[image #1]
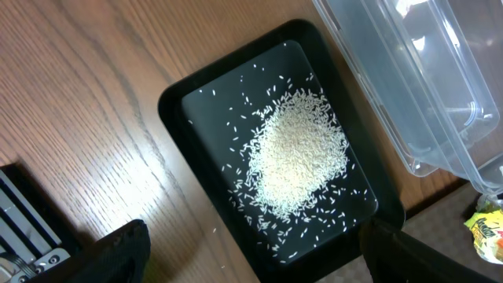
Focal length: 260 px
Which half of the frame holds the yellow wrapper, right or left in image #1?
right
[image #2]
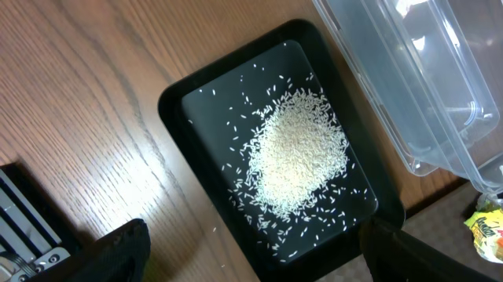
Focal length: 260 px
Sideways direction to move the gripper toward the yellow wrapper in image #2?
right
